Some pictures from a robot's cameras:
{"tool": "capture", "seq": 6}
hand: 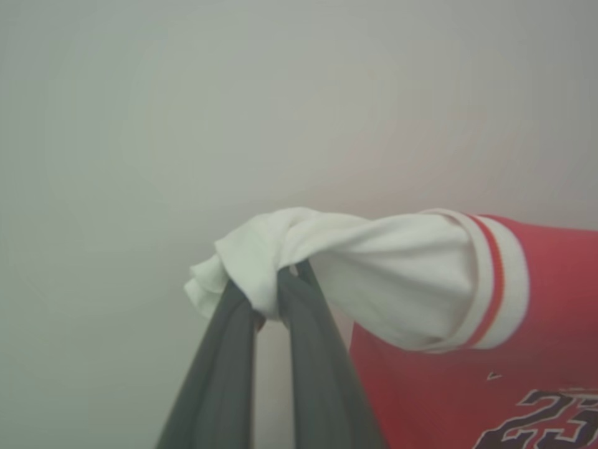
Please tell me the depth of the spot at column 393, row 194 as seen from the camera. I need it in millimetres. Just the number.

277

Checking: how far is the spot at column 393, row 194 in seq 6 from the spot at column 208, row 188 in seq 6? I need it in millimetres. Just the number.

164

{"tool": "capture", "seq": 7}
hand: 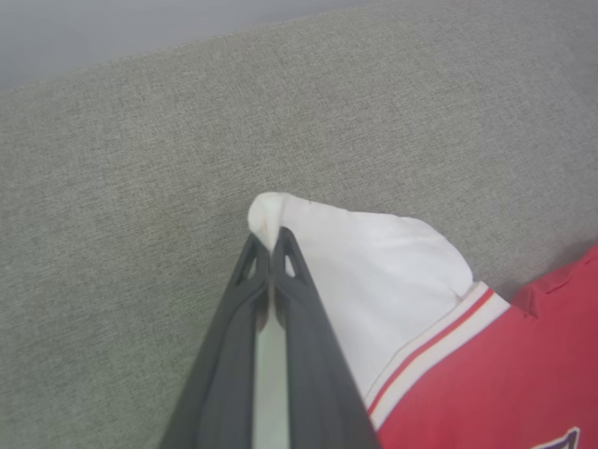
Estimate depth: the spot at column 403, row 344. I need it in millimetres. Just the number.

173

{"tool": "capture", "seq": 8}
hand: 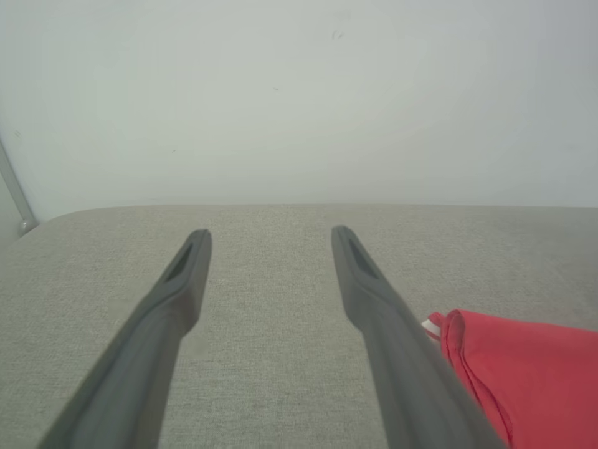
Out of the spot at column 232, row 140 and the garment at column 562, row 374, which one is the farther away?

spot at column 232, row 140

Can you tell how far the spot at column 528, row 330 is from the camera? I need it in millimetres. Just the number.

229

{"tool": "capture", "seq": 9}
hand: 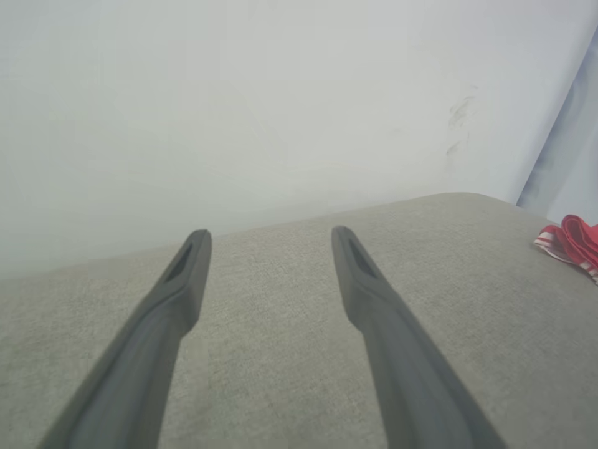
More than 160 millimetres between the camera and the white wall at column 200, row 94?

yes

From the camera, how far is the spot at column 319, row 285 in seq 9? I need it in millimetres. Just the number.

280

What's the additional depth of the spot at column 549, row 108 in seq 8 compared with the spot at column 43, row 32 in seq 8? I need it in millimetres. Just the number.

133

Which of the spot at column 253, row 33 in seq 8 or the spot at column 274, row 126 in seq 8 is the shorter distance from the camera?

spot at column 253, row 33 in seq 8

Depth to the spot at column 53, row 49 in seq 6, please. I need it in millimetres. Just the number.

212

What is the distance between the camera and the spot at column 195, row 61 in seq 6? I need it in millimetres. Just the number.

223

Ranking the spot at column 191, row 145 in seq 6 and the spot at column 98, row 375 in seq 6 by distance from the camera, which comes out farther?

spot at column 98, row 375 in seq 6

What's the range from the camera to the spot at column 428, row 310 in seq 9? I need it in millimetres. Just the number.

263

